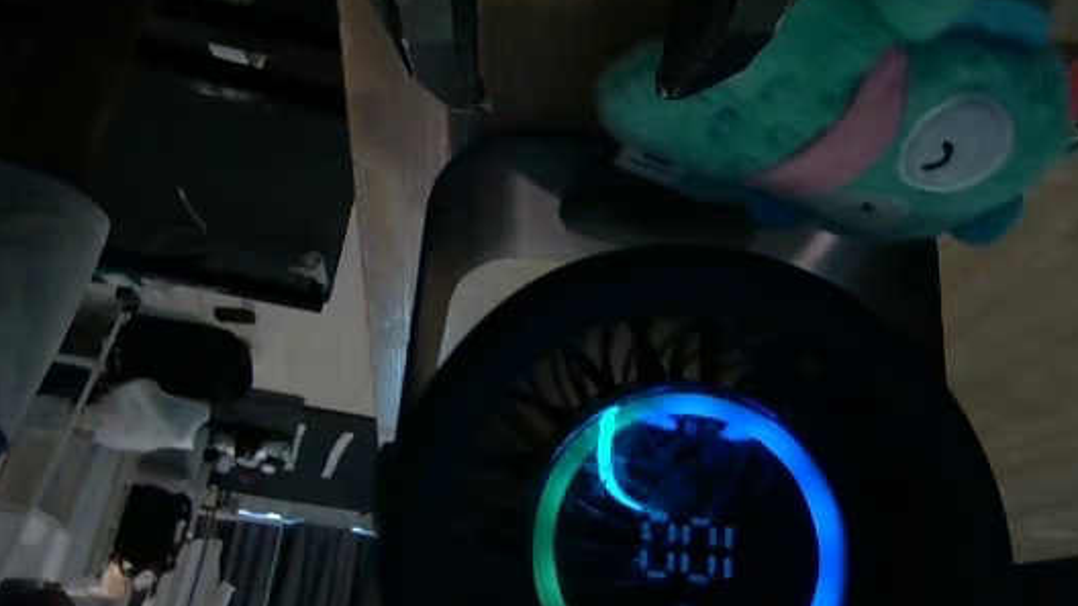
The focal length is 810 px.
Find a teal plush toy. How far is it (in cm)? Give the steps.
Location: (901, 105)
Opposite edges: (603, 77), (1066, 97)
Span in pixels = sqrt((1066 - 603)^2 + (97 - 77)^2) = 463 px
Real span ≈ 10.2 cm
Depth = focal length * real span / span in pixels = 810 * 10.2 / 463 = 17.8 cm
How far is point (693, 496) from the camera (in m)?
0.17
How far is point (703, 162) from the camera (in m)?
0.20
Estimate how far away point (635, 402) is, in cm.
17.2
